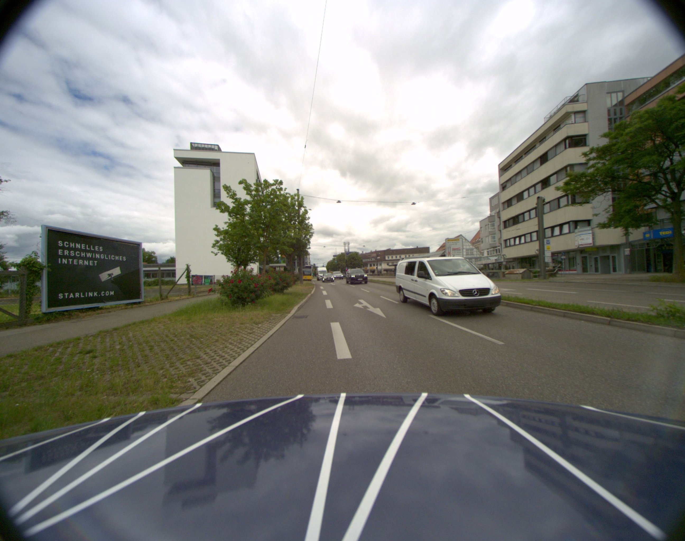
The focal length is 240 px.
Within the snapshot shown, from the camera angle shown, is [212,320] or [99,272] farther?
[99,272]

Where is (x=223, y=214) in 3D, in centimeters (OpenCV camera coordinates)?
(-581, -286, 1165)

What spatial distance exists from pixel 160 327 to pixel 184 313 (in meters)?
1.55

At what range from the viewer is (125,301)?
1057 cm

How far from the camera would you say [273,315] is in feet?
29.6

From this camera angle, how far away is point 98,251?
950 centimetres

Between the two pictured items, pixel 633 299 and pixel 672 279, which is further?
pixel 672 279

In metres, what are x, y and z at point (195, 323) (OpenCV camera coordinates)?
(-4.83, 1.63, 7.83)

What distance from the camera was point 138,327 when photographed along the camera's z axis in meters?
7.37

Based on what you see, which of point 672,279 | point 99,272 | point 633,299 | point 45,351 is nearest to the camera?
point 45,351

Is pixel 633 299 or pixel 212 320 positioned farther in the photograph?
pixel 633 299

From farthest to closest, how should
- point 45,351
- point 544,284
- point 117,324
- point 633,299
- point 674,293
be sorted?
1. point 544,284
2. point 674,293
3. point 633,299
4. point 117,324
5. point 45,351

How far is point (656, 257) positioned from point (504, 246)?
21756mm

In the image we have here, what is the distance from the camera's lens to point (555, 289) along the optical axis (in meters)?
16.6

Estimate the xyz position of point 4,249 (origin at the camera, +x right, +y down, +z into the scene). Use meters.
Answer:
(-34.80, -2.39, 24.64)

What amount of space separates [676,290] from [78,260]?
92.2 ft

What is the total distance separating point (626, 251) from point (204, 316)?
136 feet

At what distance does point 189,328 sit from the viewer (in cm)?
729

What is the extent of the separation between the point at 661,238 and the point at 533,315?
30063mm

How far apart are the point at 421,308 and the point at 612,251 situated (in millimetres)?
35566

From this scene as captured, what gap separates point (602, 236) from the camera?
28195mm

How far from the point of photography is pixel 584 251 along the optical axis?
3381cm

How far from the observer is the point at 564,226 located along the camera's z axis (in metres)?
35.8
